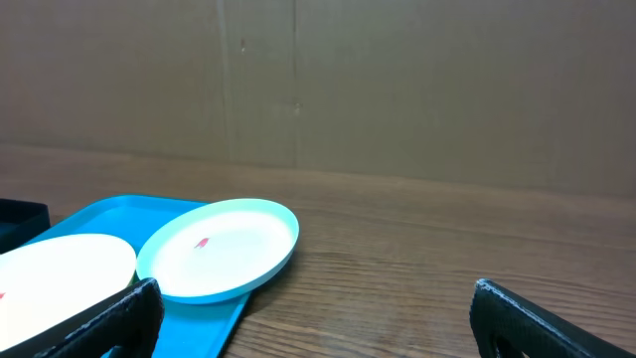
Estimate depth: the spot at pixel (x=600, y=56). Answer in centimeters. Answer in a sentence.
The camera is separated from the spot at pixel (x=600, y=56) by 47.8 centimeters.
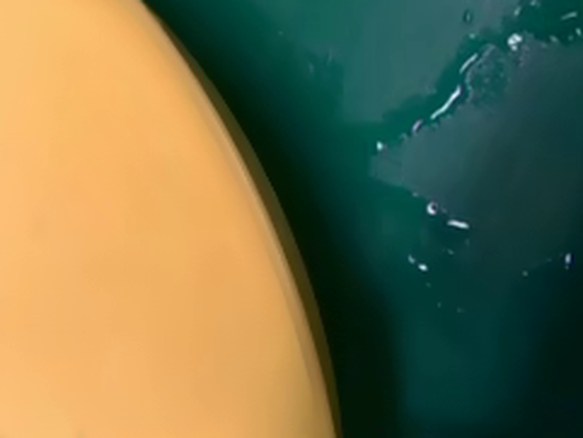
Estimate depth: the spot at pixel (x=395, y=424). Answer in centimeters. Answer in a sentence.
The camera is separated from the spot at pixel (x=395, y=424) by 11.2 centimeters.
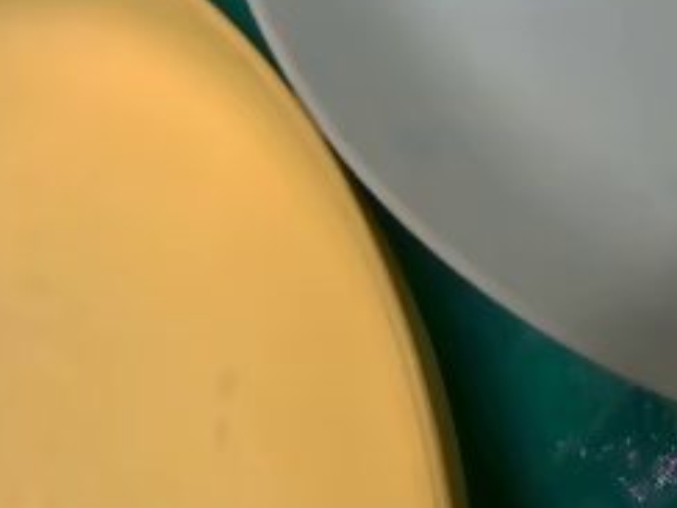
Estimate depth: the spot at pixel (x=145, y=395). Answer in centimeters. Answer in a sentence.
The camera is separated from the spot at pixel (x=145, y=395) by 13.4 centimeters.
